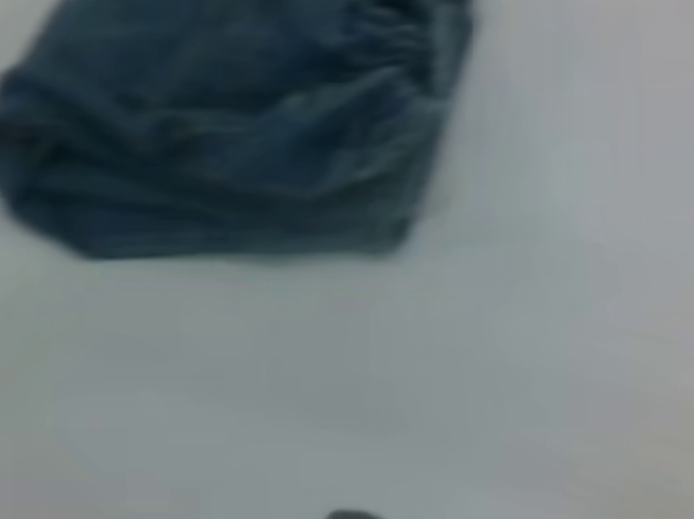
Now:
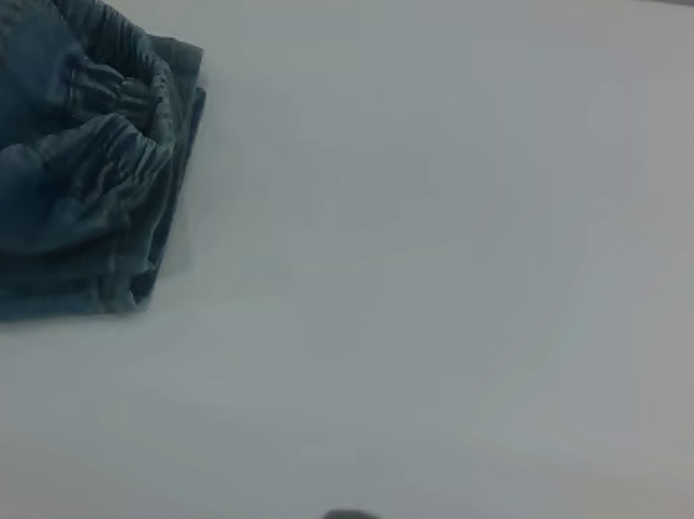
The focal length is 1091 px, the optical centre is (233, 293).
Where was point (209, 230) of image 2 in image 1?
[474, 171]
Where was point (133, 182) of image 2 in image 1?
[403, 136]
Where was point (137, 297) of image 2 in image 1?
[395, 238]
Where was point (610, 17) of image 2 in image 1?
out of view
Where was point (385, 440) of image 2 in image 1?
[639, 403]
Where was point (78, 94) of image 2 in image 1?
[354, 38]
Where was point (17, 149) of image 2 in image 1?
[297, 101]
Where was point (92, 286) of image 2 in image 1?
[355, 228]
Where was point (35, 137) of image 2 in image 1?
[312, 83]
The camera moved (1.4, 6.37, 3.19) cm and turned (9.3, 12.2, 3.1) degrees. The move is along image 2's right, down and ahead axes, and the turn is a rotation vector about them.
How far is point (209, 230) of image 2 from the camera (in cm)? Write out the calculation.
Match in image 1: (474, 171)
Lens distortion: small
With the camera's turn undone = (474, 171) rotated by (-9.3, -12.2, -3.1) degrees = (235, 344)
Parallax in y = 344 - 230 = 114 px
Pixels from centre = 344 - 293 = 51 px
Depth = (focal length × move down - pixels from centre × move ahead) / parallax = (1091 × 6.37 - 51 × 3.19) / 114 = (6949.67 - 162.69) / 114 = 6786.98 / 114 = 59.5 cm
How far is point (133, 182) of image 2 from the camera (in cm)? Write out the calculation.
Match in image 1: (403, 136)
Lens distortion: small
With the camera's turn undone = (403, 136) rotated by (-9.3, -12.2, -3.1) degrees = (165, 313)
Parallax in y = 313 - 182 = 131 px
Pixels from centre = 313 - 293 = 20 px
Depth = (focal length × move down - pixels from centre × move ahead) / parallax = (1091 × 6.37 - 20 × 3.19) / 131 = (6949.67 - 63.8) / 131 = 6885.87 / 131 = 52.6 cm
